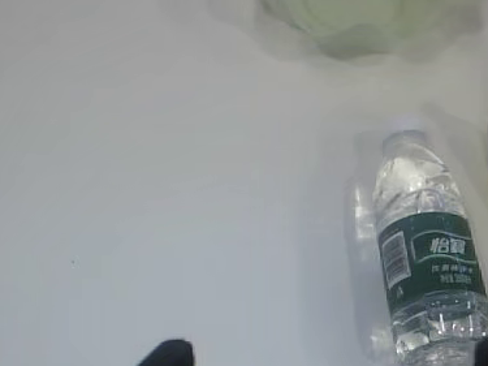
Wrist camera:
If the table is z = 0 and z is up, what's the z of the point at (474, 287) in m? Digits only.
0.055
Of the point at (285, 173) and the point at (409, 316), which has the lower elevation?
point at (285, 173)
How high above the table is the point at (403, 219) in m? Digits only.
0.052
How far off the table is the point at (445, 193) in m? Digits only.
0.055
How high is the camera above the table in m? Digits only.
0.381
